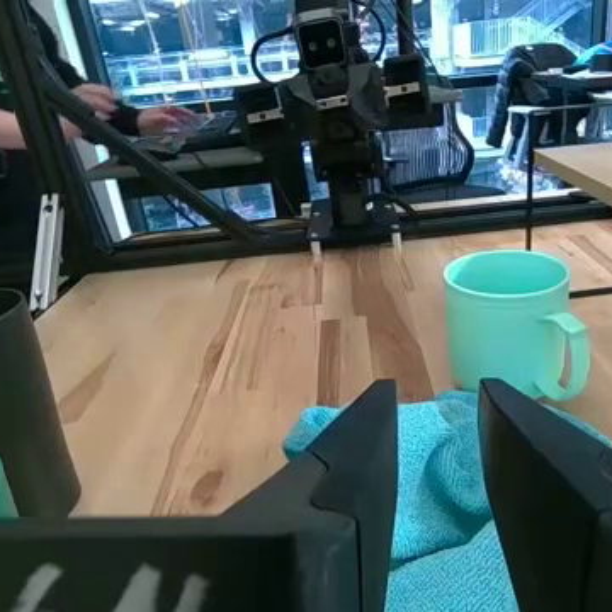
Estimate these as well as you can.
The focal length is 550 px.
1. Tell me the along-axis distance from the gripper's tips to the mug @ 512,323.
22.9 cm
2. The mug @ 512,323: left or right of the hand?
Right
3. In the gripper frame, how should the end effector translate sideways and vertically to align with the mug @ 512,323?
6.7 cm right; 7.8 cm down
